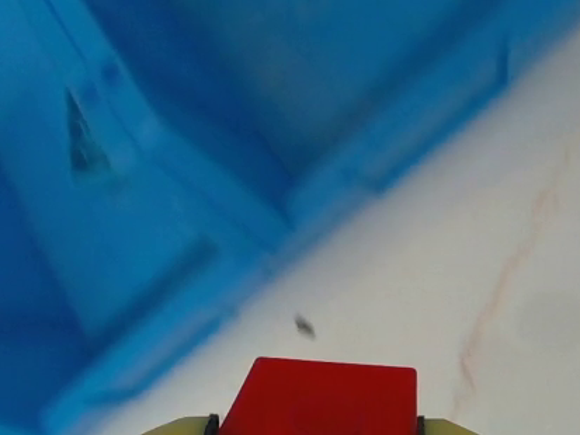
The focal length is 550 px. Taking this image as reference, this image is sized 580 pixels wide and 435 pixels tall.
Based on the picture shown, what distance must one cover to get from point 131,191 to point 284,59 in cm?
11.3

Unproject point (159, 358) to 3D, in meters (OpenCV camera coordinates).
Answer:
(-0.058, 0.063, 0.245)

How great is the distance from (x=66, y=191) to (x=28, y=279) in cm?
5.9

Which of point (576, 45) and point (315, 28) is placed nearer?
point (576, 45)

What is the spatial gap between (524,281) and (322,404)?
172 mm

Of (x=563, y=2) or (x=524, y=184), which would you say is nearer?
(x=563, y=2)

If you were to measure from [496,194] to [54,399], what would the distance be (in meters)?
0.23

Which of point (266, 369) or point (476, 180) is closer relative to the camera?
point (266, 369)

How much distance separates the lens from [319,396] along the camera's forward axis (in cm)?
8.2

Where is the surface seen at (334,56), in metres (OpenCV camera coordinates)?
(0.022, -0.079, 0.278)

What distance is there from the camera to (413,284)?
0.800ft

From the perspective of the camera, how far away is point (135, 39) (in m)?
0.22

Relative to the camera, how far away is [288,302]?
26.8 cm

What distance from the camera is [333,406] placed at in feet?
0.26

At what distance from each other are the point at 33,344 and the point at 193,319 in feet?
0.34

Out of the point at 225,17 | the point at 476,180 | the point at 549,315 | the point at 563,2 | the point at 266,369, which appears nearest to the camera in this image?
the point at 266,369

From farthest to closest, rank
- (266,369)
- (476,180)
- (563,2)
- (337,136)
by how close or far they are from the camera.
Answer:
(337,136) > (476,180) > (563,2) > (266,369)

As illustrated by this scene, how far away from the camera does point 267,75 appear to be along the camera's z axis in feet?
0.96

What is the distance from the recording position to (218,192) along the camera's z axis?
0.635ft

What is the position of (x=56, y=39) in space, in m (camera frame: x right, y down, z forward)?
(-0.082, -0.062, 0.201)

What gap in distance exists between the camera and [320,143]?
0.27 metres

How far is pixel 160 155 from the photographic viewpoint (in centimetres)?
18.1

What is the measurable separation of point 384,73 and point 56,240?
21.4cm
